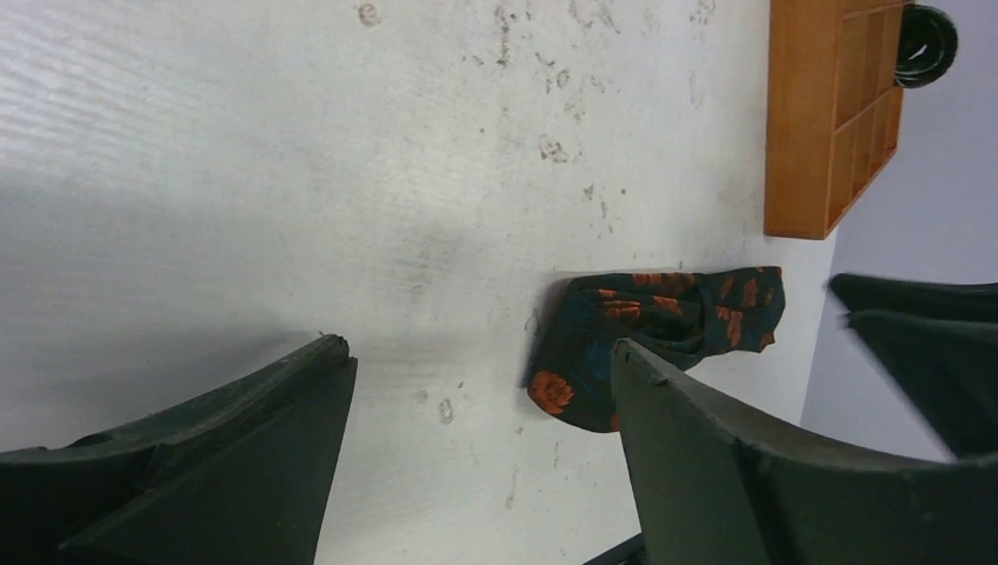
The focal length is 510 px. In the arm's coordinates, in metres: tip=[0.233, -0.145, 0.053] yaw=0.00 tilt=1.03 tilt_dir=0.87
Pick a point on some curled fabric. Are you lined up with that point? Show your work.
Curled fabric: at (694, 314)
Where the gripper would land if lowered vertically: (387, 321)
Error right in the image: about 0.180 m
Error up in the image: about -0.021 m
Image right, in the arm's axes = (cos(yaw), sin(yaw)) = (cos(0.00), sin(0.00)) = (1.000, 0.000)
Image up, in the arm's axes = (-sin(yaw), cos(yaw)) = (0.000, 1.000)
Move = error right * image right + error up * image up = 0.180 * (1.000, 0.000) + (-0.021) * (0.000, 1.000) = (0.180, -0.021) m
Goal = tip + move = (0.233, -0.145) + (0.180, -0.021) = (0.413, -0.166) m
Length of the move = sqrt(0.180^2 + (-0.021)^2) = 0.181 m
Lined up (within 0.02 m)? 0.181 >= 0.02, so no
